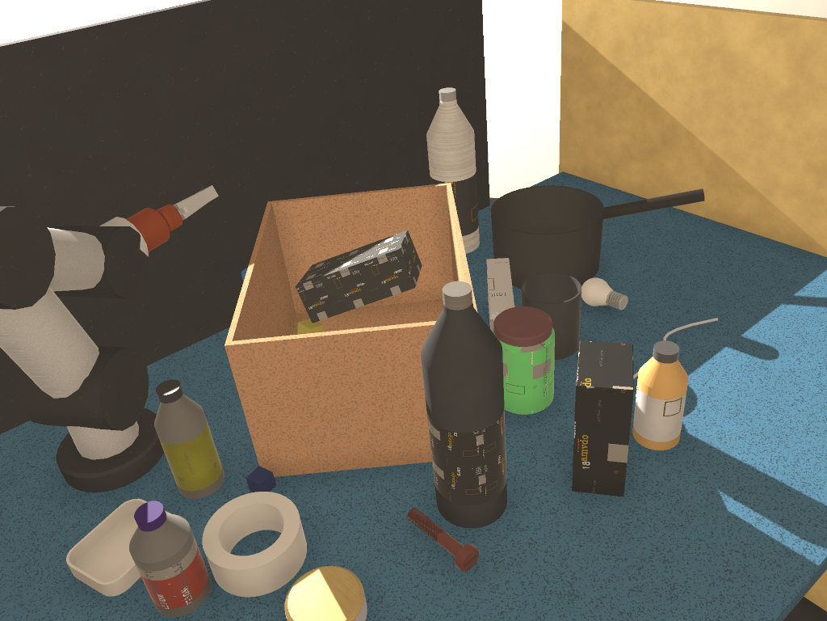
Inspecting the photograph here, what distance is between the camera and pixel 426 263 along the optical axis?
1256 millimetres

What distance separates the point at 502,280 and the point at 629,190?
0.571 m

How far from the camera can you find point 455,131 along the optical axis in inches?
51.33

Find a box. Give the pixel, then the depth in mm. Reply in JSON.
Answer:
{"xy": [360, 276], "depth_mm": 1023}

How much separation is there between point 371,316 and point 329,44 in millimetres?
620

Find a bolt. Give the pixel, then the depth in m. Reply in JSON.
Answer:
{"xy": [447, 542], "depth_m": 0.834}

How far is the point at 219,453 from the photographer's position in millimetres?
1024

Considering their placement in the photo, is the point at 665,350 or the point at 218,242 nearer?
the point at 665,350

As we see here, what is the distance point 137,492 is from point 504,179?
2820 mm

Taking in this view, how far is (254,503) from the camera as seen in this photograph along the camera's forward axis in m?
0.875

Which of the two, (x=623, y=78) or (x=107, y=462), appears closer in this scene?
(x=107, y=462)

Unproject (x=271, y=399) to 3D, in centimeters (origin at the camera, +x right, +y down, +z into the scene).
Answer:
(-17.5, 10.9, 90.2)

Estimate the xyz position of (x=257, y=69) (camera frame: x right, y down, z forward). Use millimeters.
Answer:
(-307, -474, 1433)

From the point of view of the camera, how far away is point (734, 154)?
1.360 m

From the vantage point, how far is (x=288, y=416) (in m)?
0.918

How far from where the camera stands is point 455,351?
74.5 cm

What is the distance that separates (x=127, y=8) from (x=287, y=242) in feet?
10.017

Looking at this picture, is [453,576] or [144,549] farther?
[453,576]

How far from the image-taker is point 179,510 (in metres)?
0.941
